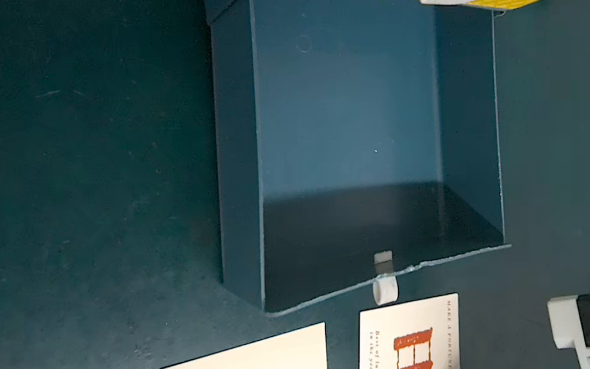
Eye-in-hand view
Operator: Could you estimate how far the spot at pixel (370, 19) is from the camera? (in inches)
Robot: 12.1 inches
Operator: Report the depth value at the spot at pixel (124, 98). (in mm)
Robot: 246 millimeters
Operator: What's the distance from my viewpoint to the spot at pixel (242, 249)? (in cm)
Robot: 23.4 centimeters
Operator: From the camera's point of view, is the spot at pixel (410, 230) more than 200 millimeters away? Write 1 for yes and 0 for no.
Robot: 1
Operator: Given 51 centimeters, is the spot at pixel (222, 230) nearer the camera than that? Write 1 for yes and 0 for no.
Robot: 1
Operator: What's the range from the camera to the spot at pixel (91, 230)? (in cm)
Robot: 23.9 centimeters
